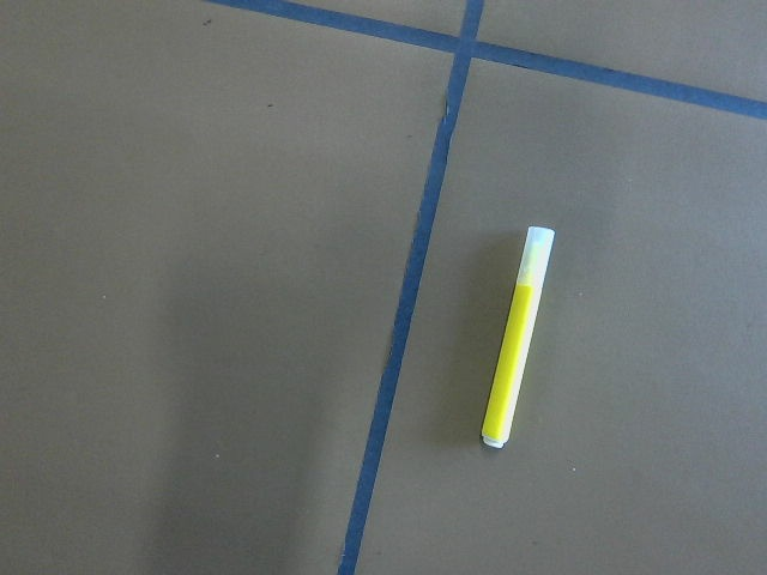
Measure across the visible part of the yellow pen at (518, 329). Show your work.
True size ≈ 13.2 cm
Endpoints: (492, 445), (541, 228)
Apparent size = √((541 - 492)² + (445 - 228)²) = 222 px
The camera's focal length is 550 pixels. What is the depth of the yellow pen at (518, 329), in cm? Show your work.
Distance from the camera = focal length × true size / apparent size = 550 × 13.2 / 222 = 32.7 cm
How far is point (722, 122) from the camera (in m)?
0.34
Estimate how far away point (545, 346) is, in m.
0.34
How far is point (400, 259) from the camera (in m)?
0.34
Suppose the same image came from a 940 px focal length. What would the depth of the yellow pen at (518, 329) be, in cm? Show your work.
Distance from the camera = focal length × true size / apparent size = 940 × 13.2 / 222 = 55.9 cm
